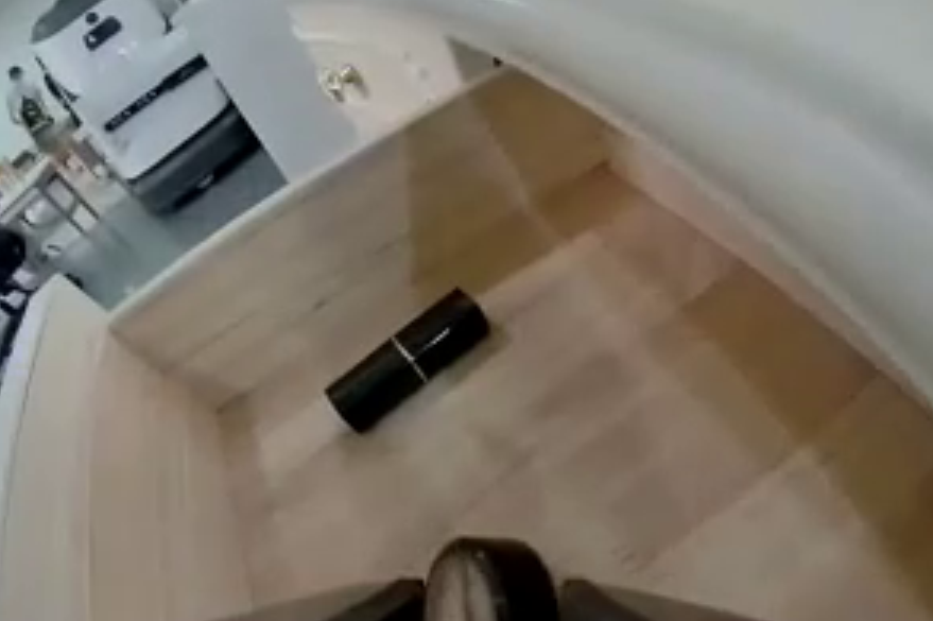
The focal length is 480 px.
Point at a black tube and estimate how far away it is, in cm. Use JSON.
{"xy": [409, 358], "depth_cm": 20.3}
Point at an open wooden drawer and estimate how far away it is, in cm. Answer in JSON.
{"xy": [686, 386], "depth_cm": 17.3}
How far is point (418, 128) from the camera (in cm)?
19.3
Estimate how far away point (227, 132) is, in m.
1.96
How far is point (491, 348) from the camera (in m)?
0.21
